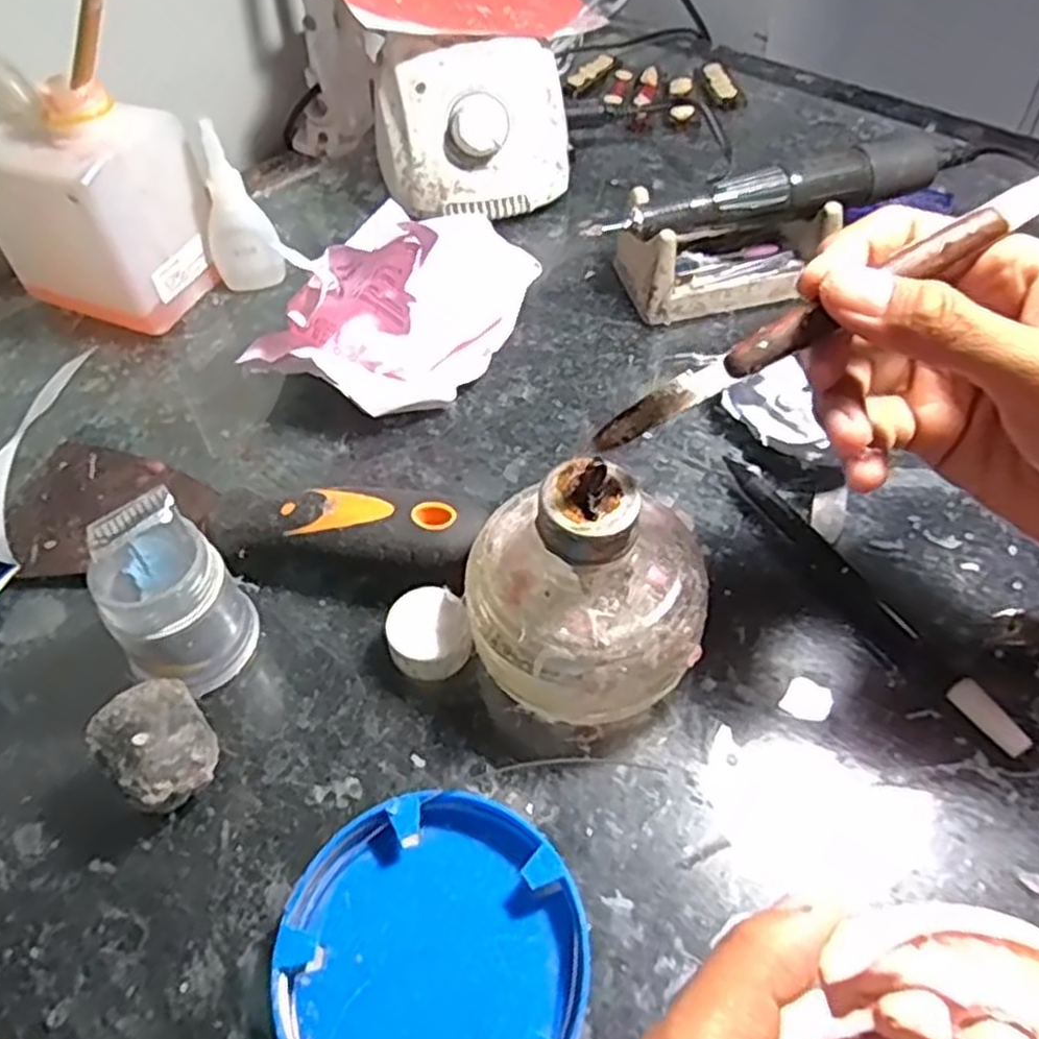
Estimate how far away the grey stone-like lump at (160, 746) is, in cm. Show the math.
Endpoints: (119, 693), (191, 798)
Physical size ~ 3.9 cm
Apparent size = sqrt((191 - 119)**2 + (798 - 693)**2) = 127 px
Focal length ~ 810 px
Depth = focal length * physical size / apparent size = 810 * 3.9 / 127 = 24.9 cm
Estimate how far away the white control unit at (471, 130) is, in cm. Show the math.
Endpoints: (374, 129), (568, 130)
Physical size ~ 11.0 cm
Apparent size = sqrt((568 - 374)**2 + (130 - 129)**2) = 194 px
Depth = focal length * physical size / apparent size = 810 * 11.0 / 194 = 45.9 cm
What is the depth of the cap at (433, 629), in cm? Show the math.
Endpoints: (428, 586), (428, 682)
Physical size ~ 3.3 cm
Apparent size = 682 - 586 = 96 px
Depth = focal length * physical size / apparent size = 810 * 3.3 / 96 = 27.8 cm
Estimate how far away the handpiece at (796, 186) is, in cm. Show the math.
Endpoints: (589, 236), (942, 147)
Physical size ~ 17.2 cm
Apparent size = sqrt((942 - 589)**2 + (236 - 147)**2) = 364 px
Depth = focal length * physical size / apparent size = 810 * 17.2 / 364 = 38.3 cm
